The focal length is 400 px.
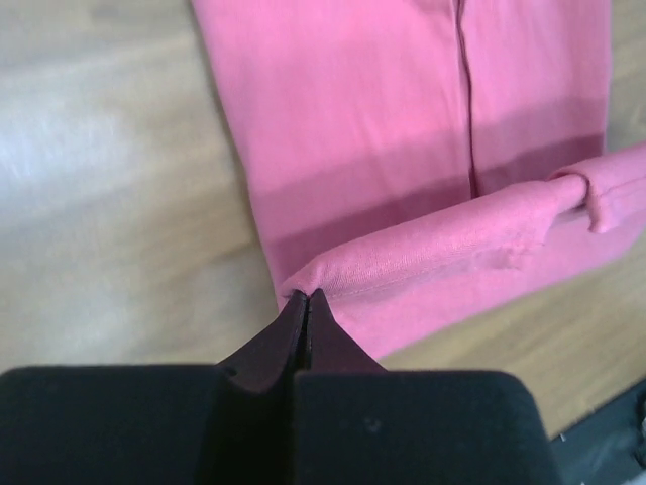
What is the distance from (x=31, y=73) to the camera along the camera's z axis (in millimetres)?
159

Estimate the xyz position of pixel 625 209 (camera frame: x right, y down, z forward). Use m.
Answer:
(0.152, -0.019, 0.198)

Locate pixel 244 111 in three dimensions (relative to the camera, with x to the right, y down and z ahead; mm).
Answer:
(-39, -65, 190)

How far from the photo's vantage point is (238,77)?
0.609 ft

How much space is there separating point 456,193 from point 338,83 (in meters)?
0.097

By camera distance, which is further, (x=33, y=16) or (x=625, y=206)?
(x=625, y=206)

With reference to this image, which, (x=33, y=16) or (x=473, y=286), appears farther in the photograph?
(x=473, y=286)

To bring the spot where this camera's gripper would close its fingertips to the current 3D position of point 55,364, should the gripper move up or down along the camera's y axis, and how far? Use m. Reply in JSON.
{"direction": "down", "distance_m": 0.038}

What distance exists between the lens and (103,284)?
0.620 ft

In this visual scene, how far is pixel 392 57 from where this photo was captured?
206 millimetres

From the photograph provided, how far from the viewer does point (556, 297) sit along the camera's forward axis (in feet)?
1.016

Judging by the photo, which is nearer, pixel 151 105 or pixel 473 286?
pixel 151 105

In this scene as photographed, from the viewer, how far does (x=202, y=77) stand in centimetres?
18.1

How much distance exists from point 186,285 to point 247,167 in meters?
0.068

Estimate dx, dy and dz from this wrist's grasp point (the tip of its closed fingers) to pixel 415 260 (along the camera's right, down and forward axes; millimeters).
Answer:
(43, -14, 11)

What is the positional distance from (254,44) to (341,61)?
0.142ft

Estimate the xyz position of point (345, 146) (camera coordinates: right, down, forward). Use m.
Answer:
(0.011, -0.053, 0.207)

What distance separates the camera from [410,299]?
0.213m

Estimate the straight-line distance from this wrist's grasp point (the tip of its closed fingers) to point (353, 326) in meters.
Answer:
0.062

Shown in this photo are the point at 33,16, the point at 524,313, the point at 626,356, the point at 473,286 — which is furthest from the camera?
the point at 626,356

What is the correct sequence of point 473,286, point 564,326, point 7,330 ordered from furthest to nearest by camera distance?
point 564,326
point 473,286
point 7,330

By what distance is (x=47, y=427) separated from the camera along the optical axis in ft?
0.100

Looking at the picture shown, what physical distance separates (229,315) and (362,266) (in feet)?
0.323

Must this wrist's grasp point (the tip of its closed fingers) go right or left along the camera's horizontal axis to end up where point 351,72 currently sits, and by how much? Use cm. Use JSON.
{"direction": "right", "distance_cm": 2.0}

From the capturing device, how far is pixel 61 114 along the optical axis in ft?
0.543

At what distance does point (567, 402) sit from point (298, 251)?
0.307 meters

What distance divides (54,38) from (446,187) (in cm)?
20.3
